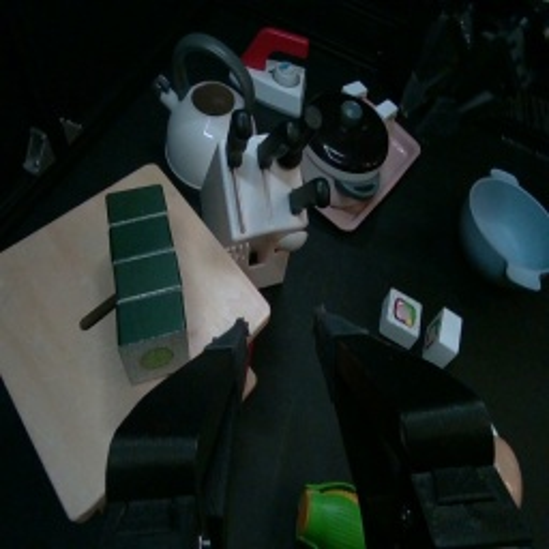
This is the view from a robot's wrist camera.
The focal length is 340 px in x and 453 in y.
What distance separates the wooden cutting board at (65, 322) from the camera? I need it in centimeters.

25.4 cm.

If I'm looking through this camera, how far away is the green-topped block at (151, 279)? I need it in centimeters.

24.0 cm.

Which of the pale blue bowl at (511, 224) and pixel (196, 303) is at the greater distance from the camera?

The pale blue bowl at (511, 224).

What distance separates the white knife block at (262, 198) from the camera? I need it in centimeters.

31.1 cm.

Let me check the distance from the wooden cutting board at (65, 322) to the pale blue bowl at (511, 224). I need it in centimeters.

57.6 cm.

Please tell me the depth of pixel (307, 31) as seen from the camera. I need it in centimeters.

69.8 cm.

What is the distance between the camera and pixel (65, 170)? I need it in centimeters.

44.4 cm.

